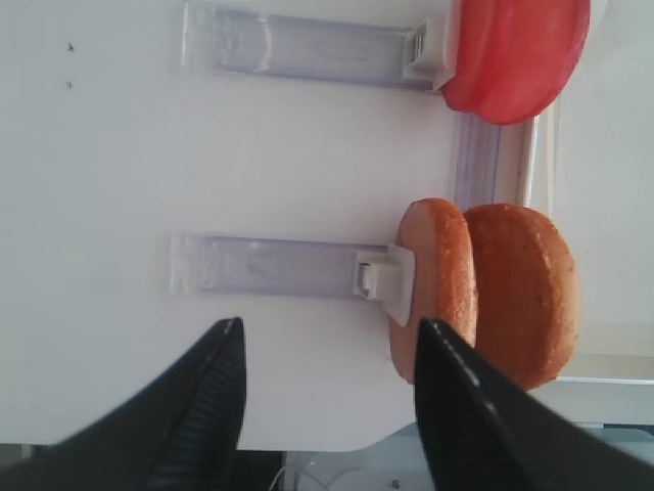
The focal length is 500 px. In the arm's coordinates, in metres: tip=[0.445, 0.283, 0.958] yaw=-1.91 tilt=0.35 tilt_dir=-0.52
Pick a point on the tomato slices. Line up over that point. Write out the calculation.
Tomato slices: at (516, 51)
Where the gripper would land: (306, 260)
Error right in the picture ≈ 0.095 m
Error up in the picture ≈ 0.103 m
Picture right, in the arm's axes = (cos(yaw), sin(yaw)) = (cos(-1.91), sin(-1.91)) = (-0.333, -0.943)
Picture up, in the arm's axes = (-sin(yaw), cos(yaw)) = (0.943, -0.333)
Move = error right × picture right + error up × picture up = 0.095 × (-0.333, -0.943) + 0.103 × (0.943, -0.333) = (0.065, -0.124) m
Target = tip + move = (0.445, 0.283) + (0.065, -0.124) = (0.510, 0.159) m
Length of the move = √(0.065² + (-0.124)²) = 0.140 m
Lined up before moving (within 0.02 m)? 0.140 ≥ 0.02, so no
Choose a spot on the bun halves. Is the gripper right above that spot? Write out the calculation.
Bun halves: at (501, 298)
Where the gripper would land: (306, 260)
Error right in the picture ≈ 0.091 m
Error up in the picture ≈ -0.011 m
Picture right, in the arm's axes = (cos(yaw), sin(yaw)) = (cos(-1.91), sin(-1.91)) = (-0.333, -0.943)
Picture up, in the arm's axes = (-sin(yaw), cos(yaw)) = (0.943, -0.333)
Move = error right × picture right + error up × picture up = 0.091 × (-0.333, -0.943) + (-0.011) × (0.943, -0.333) = (-0.041, -0.082) m
Target = tip + move = (0.445, 0.283) + (-0.041, -0.082) = (0.404, 0.201) m
Length of the move = √((-0.041)² + (-0.082)²) = 0.092 m
Lined up (within 0.02 m)? 0.092 ≥ 0.02, so no
